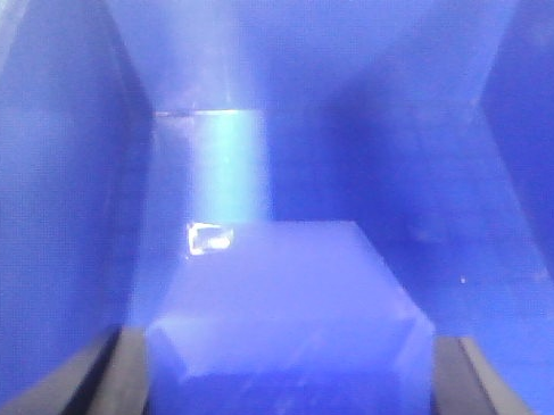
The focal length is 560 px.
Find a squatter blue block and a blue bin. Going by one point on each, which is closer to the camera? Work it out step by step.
Squatter blue block: at (291, 346), depth: about 8.3 cm
Blue bin: at (476, 130), depth: about 47.8 cm
Compare the depths: 8.3 < 47.8
Answer: squatter blue block
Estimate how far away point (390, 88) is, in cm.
48.2
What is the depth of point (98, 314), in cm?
36.3
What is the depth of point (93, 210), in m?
0.37
